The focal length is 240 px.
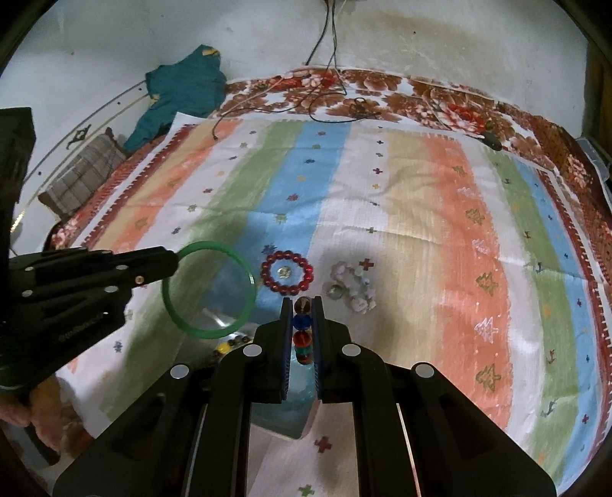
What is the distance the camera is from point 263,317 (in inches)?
11.29

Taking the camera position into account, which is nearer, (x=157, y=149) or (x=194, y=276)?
(x=194, y=276)

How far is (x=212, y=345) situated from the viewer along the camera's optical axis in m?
0.261

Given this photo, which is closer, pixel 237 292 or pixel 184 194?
pixel 237 292

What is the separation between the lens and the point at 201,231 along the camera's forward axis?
380mm

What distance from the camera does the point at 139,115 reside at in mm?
785

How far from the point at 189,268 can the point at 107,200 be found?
0.493 meters

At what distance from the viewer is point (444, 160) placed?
44.7 cm

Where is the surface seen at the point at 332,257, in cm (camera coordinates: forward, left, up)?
(32.7, -3.8, -1.0)

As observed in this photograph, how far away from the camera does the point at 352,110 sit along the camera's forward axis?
628 mm

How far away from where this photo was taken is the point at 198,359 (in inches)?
9.85

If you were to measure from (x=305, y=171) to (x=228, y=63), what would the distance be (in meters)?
0.872

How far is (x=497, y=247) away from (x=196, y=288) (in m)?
0.487

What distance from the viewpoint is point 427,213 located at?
35.2 cm

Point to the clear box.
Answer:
(283, 414)

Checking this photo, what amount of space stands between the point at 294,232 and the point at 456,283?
0.831 feet

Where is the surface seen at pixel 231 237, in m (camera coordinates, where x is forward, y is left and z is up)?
(0.370, 0.120, 0.021)

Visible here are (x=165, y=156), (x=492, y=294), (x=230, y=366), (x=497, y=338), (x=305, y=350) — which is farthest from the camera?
(x=165, y=156)
